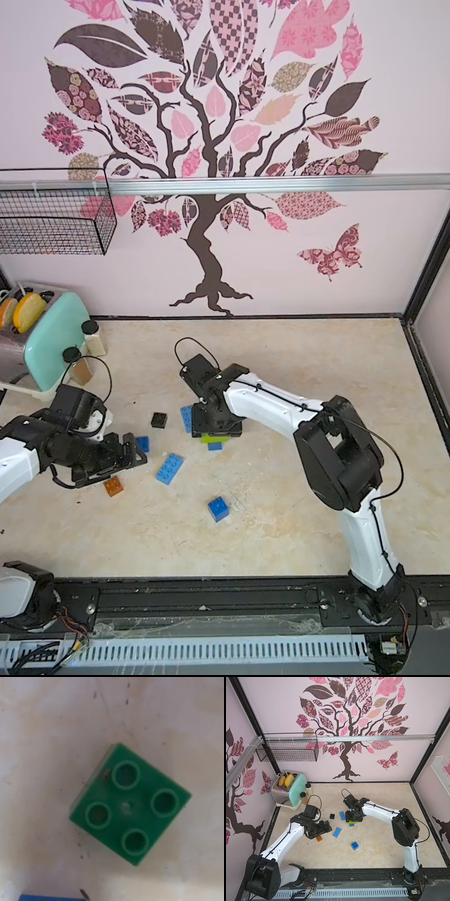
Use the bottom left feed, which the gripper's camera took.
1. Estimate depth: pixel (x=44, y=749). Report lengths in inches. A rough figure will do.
5in
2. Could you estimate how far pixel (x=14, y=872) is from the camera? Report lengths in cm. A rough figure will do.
13cm
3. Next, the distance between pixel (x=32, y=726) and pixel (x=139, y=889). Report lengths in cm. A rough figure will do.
8cm
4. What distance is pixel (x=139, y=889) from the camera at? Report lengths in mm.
134mm
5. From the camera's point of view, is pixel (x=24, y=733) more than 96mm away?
yes
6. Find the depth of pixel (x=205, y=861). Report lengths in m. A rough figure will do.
0.14m
